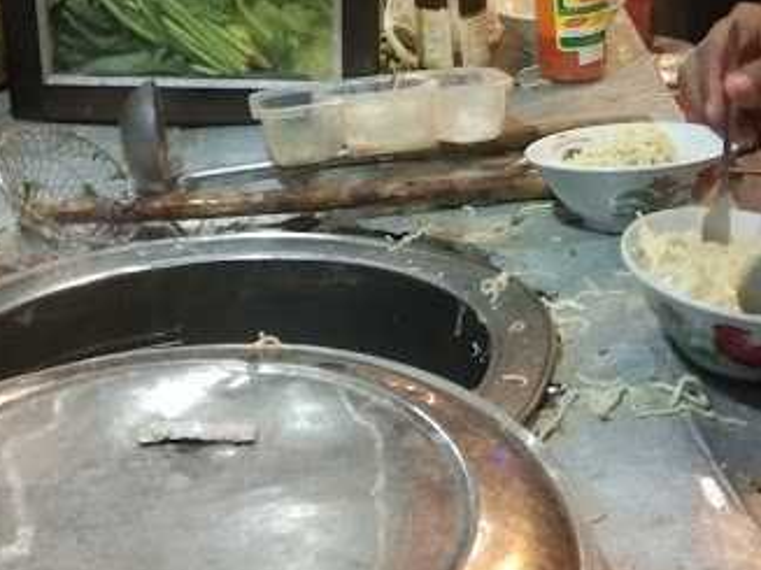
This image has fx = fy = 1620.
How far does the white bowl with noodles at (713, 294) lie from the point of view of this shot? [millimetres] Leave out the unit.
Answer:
1041
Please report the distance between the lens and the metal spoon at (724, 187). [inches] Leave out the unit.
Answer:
45.0
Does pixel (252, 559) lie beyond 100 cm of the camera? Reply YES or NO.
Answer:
NO.
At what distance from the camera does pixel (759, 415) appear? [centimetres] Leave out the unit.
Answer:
100.6
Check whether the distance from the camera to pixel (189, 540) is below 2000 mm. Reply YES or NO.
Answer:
YES.
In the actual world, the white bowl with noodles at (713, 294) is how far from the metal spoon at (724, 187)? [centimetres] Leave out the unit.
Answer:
12.3
